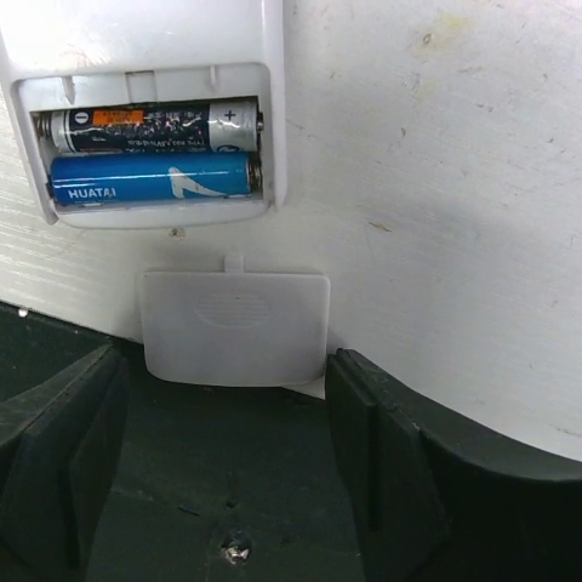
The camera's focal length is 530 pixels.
Suppose the lens faces north horizontally: is the blue battery at pixel (117, 176) more to the west or east of the image centre? -> West
If the blue battery at pixel (117, 176) is the target, which direction of camera turn would worsen the aim, left or right? -> Right
